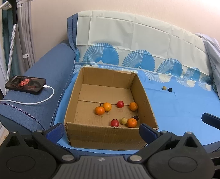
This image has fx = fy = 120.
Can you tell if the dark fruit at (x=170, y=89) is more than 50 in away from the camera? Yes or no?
no
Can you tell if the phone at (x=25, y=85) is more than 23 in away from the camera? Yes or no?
no
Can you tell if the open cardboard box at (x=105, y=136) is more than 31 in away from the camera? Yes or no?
no
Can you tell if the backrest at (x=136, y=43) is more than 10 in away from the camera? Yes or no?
yes
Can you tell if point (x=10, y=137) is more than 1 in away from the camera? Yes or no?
yes
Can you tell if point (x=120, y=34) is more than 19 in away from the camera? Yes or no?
yes
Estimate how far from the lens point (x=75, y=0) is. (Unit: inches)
27.8 in
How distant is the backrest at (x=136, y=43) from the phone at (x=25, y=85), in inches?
29.4 in
